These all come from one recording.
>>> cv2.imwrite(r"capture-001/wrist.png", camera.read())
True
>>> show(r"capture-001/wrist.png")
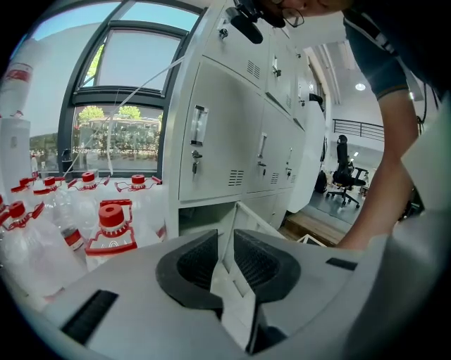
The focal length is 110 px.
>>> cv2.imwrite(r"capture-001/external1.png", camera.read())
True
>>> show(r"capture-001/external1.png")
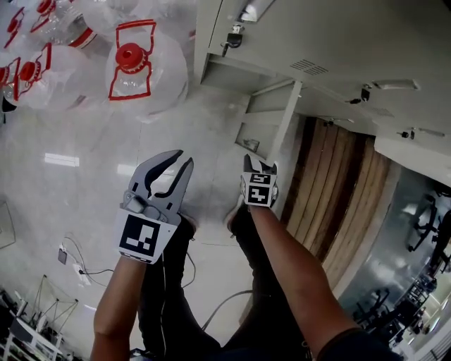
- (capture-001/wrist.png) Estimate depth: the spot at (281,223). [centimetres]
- 93.3 centimeters
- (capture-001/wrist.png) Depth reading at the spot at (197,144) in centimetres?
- 29.4 centimeters
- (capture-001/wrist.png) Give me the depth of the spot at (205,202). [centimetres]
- 37.3 centimeters
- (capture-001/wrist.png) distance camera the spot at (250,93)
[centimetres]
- 33.9 centimeters
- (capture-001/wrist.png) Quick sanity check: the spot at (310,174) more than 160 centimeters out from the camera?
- nope
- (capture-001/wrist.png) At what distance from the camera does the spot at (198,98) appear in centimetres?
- 25.3 centimeters
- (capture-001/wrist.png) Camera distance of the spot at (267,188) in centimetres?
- 57.9 centimeters
